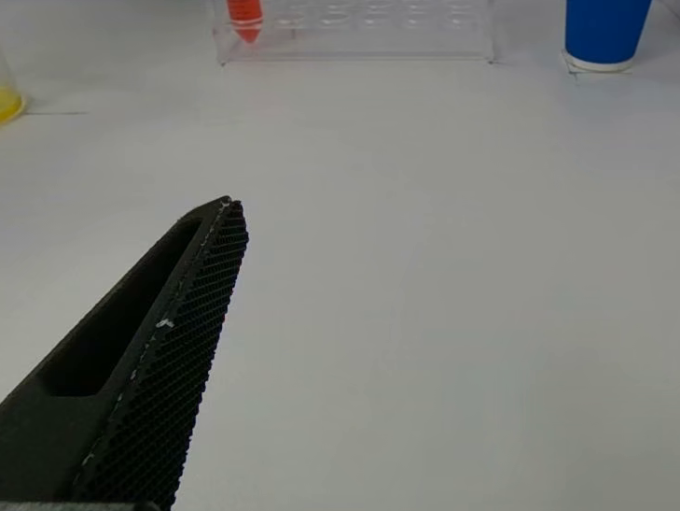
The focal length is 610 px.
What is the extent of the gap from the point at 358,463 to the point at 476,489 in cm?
4.6

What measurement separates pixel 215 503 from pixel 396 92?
1.100 feet

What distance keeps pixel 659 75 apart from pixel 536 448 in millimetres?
371

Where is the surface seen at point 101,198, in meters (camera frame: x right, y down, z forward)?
(-0.143, -0.035, 0.392)

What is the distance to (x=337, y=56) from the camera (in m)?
0.527

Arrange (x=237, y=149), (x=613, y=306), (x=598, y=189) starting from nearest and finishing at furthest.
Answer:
1. (x=613, y=306)
2. (x=598, y=189)
3. (x=237, y=149)

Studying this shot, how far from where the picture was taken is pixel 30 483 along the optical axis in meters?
0.071

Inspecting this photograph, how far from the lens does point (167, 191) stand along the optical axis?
39.2 cm

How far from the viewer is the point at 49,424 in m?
0.078

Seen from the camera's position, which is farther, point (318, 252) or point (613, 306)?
point (318, 252)

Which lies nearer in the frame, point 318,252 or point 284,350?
point 284,350

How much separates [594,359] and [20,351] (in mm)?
261

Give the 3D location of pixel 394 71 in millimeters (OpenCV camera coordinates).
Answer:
(46, -152, 498)

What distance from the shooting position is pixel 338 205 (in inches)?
14.31

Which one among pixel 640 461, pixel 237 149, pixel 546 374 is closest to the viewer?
pixel 640 461

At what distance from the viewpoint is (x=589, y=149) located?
1.268 ft

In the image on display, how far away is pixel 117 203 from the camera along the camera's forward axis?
387mm

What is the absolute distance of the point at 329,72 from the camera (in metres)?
0.506

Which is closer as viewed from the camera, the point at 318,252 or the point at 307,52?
the point at 318,252

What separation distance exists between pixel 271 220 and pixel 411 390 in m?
0.143

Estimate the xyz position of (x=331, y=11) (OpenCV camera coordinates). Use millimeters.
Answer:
(-6, -210, 523)

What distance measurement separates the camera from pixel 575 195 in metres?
0.350

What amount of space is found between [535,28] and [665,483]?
461mm
